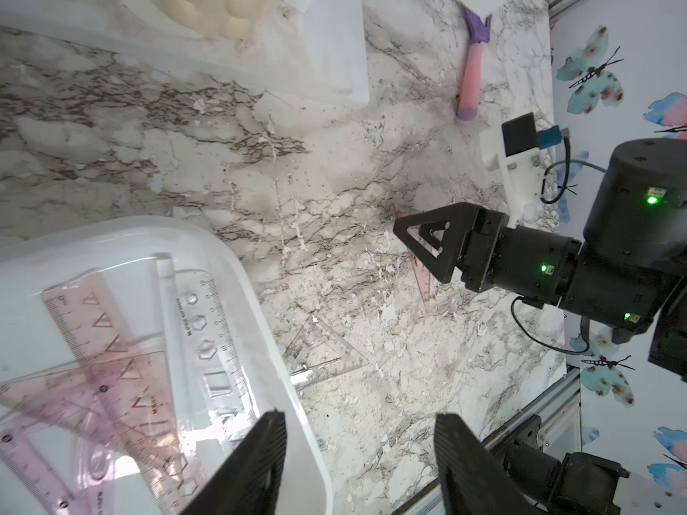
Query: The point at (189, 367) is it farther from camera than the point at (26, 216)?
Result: Yep.
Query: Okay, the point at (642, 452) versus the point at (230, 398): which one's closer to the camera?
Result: point at (230, 398)
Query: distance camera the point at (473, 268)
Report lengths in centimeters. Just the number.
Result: 23.1
